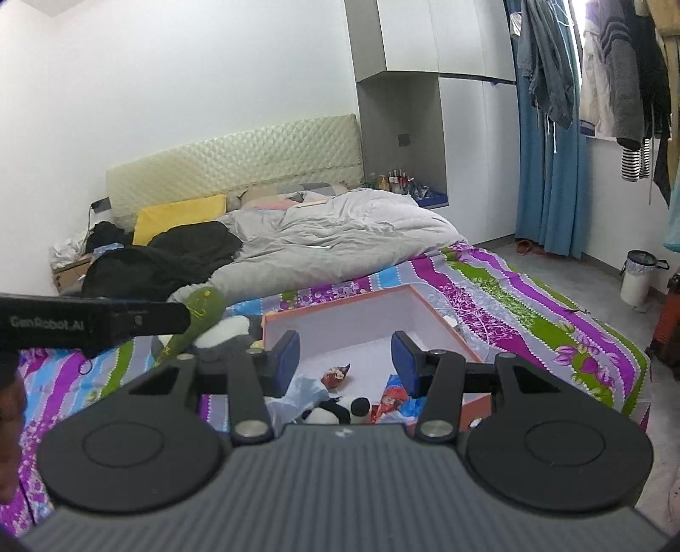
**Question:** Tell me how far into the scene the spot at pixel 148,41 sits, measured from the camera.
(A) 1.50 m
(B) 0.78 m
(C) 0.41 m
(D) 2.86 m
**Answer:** A

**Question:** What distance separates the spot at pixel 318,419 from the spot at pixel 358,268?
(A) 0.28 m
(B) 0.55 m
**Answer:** B

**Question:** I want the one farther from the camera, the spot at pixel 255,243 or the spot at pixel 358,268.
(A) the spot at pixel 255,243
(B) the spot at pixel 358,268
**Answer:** A

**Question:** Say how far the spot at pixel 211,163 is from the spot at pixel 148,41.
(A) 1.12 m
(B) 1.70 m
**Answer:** A

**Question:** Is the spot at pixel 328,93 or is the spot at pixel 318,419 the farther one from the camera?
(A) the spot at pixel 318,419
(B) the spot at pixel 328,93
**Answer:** B

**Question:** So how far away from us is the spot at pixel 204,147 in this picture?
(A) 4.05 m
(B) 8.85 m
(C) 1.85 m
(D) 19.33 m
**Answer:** C

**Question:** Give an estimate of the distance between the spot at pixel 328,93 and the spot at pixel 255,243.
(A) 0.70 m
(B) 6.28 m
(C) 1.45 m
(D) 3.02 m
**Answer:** C

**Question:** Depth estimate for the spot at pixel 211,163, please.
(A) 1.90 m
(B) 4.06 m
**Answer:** A

